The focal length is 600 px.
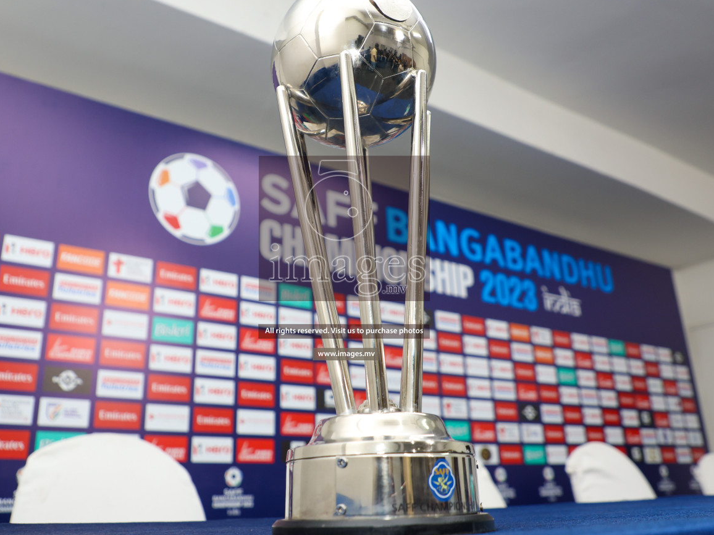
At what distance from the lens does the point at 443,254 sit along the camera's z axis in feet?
9.96

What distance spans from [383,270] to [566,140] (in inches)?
42.2

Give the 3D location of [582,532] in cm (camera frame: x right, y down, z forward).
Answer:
(12, 14, 32)

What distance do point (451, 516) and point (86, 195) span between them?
6.50 ft

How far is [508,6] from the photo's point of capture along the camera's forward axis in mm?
2296

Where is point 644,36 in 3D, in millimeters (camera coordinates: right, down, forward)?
(1166, -938, 2456)

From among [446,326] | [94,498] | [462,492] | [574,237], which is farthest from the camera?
[574,237]

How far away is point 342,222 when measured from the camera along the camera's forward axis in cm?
273

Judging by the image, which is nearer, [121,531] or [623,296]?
[121,531]

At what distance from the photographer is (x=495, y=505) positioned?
65.8 inches

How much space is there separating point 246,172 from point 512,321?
161cm

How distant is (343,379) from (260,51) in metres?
1.66

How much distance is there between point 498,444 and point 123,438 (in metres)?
2.05

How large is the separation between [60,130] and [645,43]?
7.61 feet

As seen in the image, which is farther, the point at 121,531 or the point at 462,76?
the point at 462,76

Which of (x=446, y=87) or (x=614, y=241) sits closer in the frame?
(x=446, y=87)

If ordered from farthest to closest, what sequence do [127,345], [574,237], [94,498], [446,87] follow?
[574,237] → [446,87] → [127,345] → [94,498]

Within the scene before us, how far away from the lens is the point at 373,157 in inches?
110

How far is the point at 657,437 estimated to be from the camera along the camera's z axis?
361 centimetres

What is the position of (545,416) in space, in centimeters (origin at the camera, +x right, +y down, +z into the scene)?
(97, 76, 313)

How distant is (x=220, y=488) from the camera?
6.90ft

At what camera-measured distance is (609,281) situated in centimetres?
382

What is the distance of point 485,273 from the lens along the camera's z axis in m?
3.18
